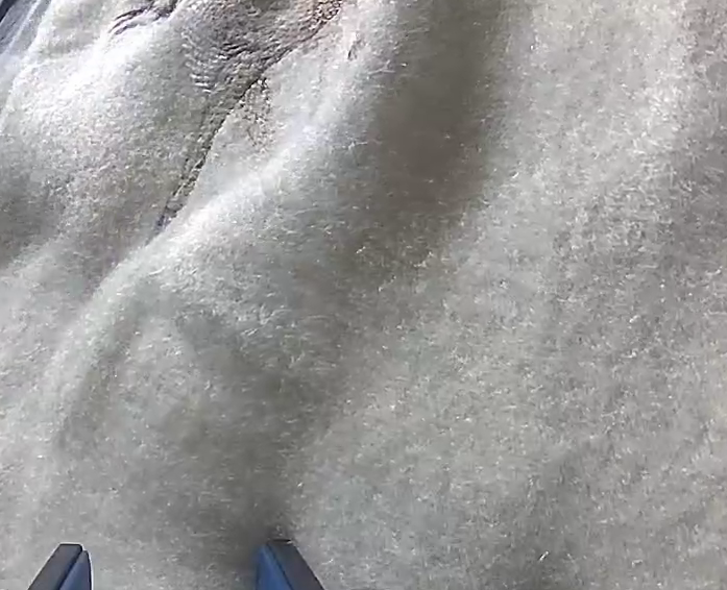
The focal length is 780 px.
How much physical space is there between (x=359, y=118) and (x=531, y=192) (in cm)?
5.3

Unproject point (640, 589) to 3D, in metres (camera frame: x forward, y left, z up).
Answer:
(0.100, -0.042, -0.040)

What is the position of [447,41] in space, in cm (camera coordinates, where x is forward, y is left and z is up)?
(17.2, -2.1, 5.8)

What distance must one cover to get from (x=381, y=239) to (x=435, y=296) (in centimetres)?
2.0

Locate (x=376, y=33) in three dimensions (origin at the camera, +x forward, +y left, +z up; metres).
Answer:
(0.187, -0.005, 0.065)

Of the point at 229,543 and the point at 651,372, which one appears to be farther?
the point at 229,543

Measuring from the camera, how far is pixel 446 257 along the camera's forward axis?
15.1 cm

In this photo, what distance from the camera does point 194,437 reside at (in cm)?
17.3

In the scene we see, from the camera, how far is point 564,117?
0.144 meters

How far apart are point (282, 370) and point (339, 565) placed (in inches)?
1.80

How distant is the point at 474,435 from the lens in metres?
0.132

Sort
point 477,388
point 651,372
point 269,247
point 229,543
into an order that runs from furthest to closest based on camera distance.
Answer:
point 269,247 > point 229,543 > point 477,388 > point 651,372

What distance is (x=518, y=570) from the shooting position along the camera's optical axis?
0.116 metres

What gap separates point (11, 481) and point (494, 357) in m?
0.158

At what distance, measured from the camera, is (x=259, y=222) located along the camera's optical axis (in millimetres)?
187

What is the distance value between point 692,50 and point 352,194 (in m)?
0.081

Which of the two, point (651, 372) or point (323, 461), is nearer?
point (651, 372)

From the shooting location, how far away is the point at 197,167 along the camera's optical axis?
8.77 inches

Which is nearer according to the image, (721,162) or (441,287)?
(721,162)

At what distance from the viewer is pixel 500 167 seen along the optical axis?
15.1cm

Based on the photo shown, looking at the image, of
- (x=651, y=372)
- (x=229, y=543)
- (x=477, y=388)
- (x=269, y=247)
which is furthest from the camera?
(x=269, y=247)

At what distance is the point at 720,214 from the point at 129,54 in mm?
230

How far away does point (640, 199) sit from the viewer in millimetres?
126
